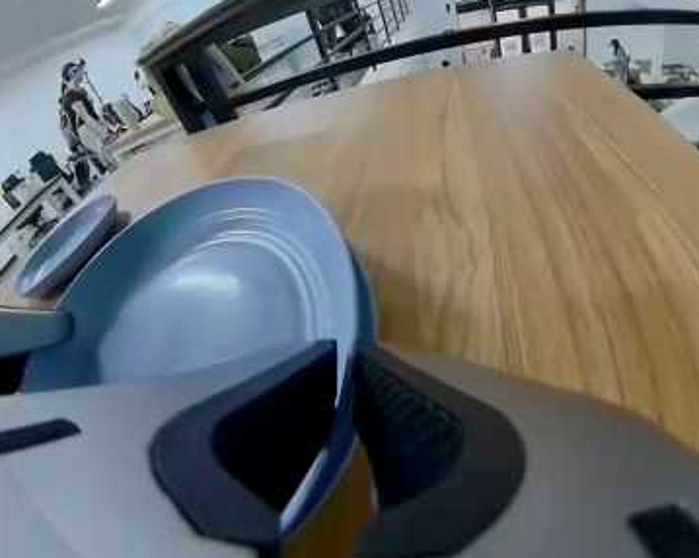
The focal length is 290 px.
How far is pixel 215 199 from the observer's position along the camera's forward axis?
0.622ft

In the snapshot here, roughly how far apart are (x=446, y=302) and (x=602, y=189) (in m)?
0.144

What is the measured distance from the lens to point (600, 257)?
0.143 metres

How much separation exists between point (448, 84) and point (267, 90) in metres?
0.494

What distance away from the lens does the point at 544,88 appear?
0.262m

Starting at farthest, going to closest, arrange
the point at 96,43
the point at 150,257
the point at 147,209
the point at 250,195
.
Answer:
the point at 96,43, the point at 147,209, the point at 150,257, the point at 250,195

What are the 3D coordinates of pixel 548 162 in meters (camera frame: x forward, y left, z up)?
(0.198, -0.163, 0.087)

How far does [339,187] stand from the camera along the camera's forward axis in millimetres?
269

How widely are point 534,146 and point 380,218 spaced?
15.3 centimetres

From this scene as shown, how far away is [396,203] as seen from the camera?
0.229 m

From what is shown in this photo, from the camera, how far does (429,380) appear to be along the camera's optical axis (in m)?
0.083

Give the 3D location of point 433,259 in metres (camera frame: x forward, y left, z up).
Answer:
(0.187, -0.054, 0.011)

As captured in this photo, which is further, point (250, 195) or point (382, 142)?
point (382, 142)

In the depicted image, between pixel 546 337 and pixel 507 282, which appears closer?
pixel 546 337

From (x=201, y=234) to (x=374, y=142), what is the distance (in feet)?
0.694

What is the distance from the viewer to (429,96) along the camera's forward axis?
1.100 ft

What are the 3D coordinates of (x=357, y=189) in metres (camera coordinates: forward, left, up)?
(0.258, -0.007, 0.081)

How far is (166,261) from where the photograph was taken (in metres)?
0.204

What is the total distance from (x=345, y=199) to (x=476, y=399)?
0.694 ft

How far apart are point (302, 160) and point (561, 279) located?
0.293m

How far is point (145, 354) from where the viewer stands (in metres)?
0.176

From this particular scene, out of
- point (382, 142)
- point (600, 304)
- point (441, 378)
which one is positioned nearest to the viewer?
point (441, 378)
